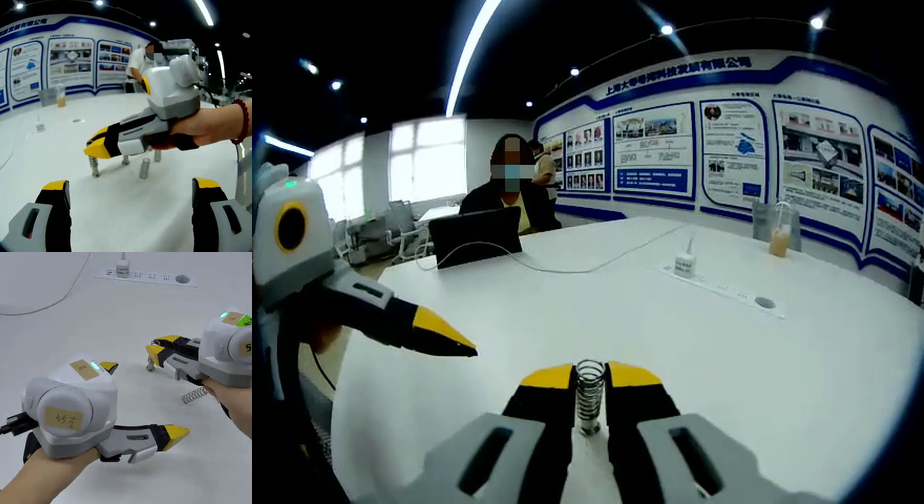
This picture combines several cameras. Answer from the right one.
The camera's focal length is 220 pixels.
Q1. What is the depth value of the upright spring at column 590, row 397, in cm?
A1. 11.0 centimeters

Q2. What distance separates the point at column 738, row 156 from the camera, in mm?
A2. 1499 millimeters

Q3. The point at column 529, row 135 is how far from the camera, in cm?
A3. 425.8 centimeters

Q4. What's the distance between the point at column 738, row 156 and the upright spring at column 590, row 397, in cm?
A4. 216.9 centimeters

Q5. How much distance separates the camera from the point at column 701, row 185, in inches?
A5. 75.1 inches

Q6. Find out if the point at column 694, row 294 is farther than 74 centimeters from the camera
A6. nope

